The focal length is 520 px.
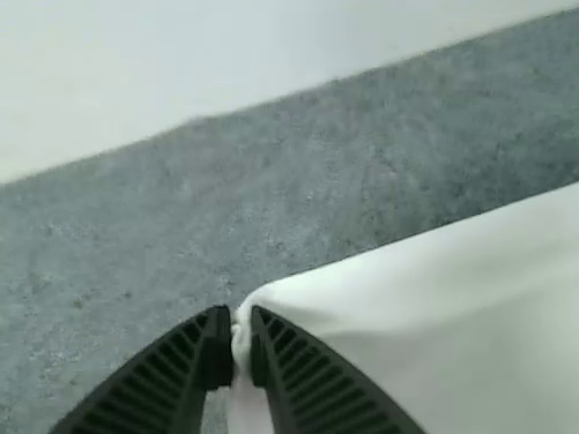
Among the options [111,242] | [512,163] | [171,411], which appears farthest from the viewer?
[111,242]

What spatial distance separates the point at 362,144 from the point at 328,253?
0.08m

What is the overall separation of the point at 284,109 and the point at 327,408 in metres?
0.31

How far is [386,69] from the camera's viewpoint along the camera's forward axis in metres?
0.38

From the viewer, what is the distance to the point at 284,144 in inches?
14.48

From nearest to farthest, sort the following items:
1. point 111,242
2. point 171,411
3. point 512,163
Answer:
1. point 171,411
2. point 512,163
3. point 111,242

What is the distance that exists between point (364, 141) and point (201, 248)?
0.13 metres

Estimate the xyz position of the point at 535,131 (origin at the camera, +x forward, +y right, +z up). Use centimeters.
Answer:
(33.0, 15.0, 5.2)

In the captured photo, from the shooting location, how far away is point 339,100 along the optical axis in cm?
37.5

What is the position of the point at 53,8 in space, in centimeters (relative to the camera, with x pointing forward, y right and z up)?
(30.3, -13.7, 12.1)

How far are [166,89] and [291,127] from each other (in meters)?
0.09

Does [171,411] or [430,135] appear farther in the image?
[430,135]

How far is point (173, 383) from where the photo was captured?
102 millimetres

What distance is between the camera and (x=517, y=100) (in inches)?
13.49

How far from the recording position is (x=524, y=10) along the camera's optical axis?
1.198ft

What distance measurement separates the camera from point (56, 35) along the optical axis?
12.55 inches

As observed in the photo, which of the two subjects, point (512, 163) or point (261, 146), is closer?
point (512, 163)

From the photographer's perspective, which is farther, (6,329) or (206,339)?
(6,329)

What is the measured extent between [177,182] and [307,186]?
0.318ft

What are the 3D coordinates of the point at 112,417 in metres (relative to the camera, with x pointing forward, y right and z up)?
(0.089, -0.031, -0.035)

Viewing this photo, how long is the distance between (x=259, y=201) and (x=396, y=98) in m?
0.12

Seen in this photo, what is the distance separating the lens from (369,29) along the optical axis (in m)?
0.36

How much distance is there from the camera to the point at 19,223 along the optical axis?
1.281ft
